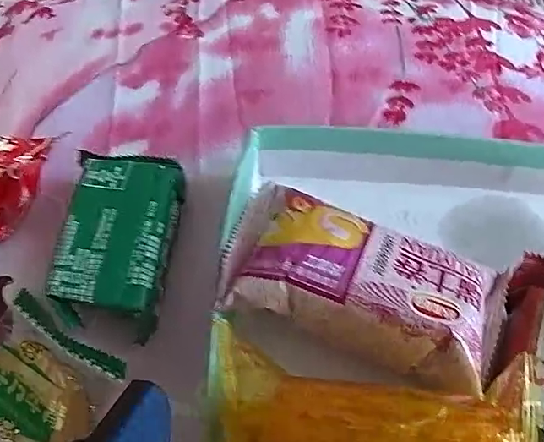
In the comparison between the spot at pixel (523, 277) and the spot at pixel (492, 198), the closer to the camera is the spot at pixel (523, 277).
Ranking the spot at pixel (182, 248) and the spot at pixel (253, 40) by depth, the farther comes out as the spot at pixel (253, 40).
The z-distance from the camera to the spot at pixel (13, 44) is 11.1 inches.
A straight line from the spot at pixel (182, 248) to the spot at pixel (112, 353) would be 2.0 inches long.
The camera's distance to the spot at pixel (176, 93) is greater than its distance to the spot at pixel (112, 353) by 2.8 inches.
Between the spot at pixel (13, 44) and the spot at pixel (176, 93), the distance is 5.0 inches.
